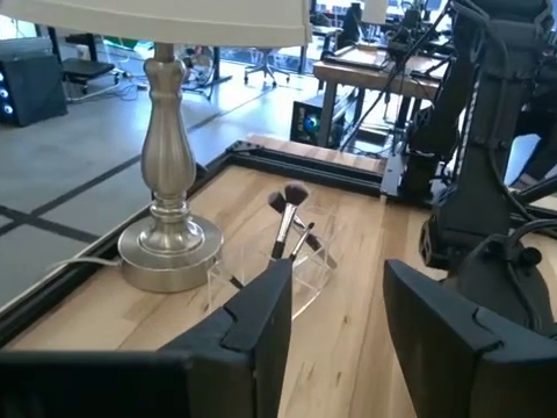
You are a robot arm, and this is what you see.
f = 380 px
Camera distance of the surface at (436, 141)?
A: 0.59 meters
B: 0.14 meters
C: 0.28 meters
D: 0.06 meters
A

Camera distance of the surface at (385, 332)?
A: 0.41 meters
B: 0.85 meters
A

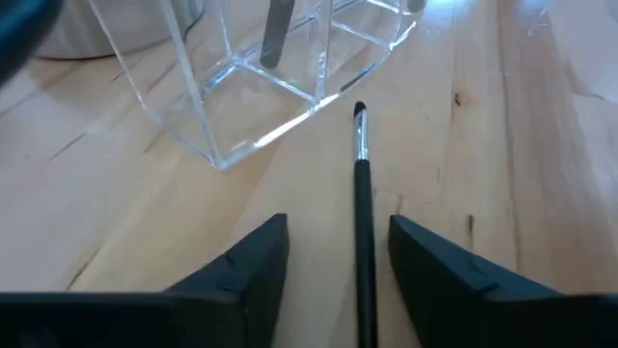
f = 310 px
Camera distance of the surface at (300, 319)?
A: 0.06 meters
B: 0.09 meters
B

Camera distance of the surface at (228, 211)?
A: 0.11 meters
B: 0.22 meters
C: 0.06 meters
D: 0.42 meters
A

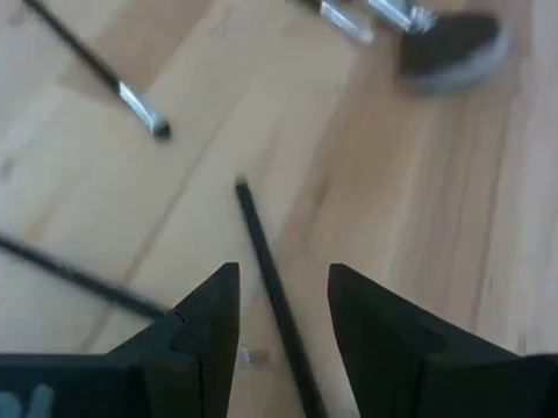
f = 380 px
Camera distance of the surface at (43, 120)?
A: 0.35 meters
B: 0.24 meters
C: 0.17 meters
C

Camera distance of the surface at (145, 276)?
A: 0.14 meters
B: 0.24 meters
A

